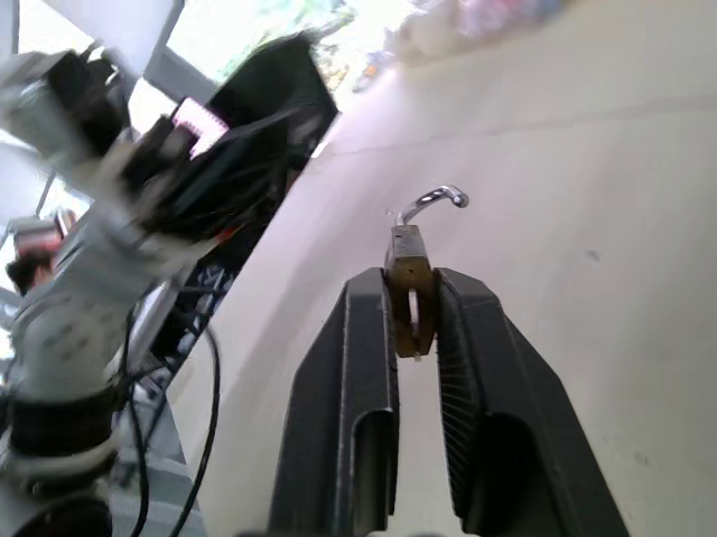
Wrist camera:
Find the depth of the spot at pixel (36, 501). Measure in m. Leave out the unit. 0.246
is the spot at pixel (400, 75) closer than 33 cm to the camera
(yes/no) No
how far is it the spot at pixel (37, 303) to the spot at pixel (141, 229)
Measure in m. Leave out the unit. 0.076
